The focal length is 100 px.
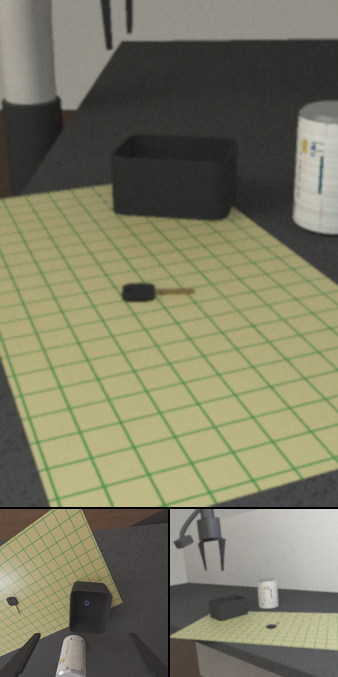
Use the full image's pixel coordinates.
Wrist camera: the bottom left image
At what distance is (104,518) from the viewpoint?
93.5 cm

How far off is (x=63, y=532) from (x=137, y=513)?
108.2cm

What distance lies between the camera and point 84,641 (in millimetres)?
324

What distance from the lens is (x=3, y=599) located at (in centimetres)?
27.3

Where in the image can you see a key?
(13, 603)

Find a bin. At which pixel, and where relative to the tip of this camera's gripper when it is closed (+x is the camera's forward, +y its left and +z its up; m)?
[92,612], offset (0.180, -0.023, -0.012)

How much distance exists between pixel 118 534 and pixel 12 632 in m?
0.41

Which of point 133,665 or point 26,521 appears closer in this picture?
point 133,665

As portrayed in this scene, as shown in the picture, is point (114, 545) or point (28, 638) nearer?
point (114, 545)

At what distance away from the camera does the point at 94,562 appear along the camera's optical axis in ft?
0.77

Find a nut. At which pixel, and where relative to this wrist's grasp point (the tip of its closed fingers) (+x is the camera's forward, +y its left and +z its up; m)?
(86, 603), offset (0.165, -0.006, 0.015)

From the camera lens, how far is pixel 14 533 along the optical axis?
98.4 cm

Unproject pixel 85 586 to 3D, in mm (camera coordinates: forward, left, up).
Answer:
(221, -4, 15)

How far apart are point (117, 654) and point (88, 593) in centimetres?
27.1

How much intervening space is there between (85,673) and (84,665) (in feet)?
0.06

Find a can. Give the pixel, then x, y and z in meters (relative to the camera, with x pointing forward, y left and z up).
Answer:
(72, 658), at (0.252, 0.029, -0.165)

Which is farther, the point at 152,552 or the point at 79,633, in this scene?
the point at 79,633

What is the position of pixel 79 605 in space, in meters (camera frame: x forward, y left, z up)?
(0.278, 0.011, -0.034)

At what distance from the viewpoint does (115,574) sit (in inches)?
9.69

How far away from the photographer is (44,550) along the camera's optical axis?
224 mm

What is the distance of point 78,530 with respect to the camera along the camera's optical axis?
20.9 centimetres
